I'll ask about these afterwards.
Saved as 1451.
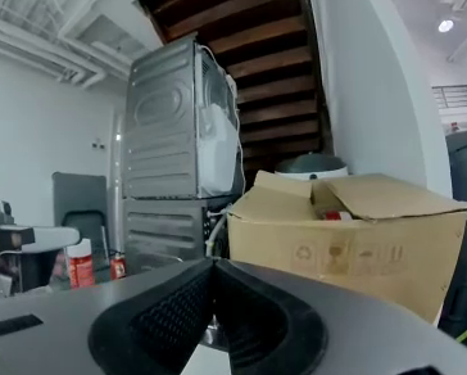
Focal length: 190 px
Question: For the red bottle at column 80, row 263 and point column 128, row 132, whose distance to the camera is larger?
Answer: Point column 128, row 132.

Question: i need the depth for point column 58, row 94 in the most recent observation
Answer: 1.57 meters.

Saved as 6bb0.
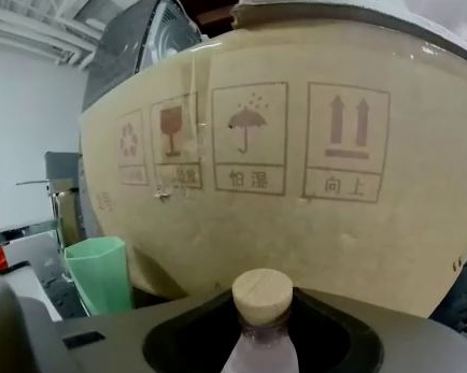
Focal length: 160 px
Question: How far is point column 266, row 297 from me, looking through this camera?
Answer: 0.08 meters.

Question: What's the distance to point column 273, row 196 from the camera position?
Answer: 0.10 meters.

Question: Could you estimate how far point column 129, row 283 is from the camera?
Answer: 0.16 meters.

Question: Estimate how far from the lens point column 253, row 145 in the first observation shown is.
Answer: 2.53 meters.

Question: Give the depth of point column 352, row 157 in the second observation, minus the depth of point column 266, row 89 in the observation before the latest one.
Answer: -1.71 meters.

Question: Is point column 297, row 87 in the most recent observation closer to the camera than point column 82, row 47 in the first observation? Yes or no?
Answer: Yes.

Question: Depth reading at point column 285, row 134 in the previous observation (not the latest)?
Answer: 2.20 meters.

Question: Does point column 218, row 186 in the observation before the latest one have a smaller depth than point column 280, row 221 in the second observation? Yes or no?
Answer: No.

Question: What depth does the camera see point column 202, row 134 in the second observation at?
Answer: 0.11 meters.

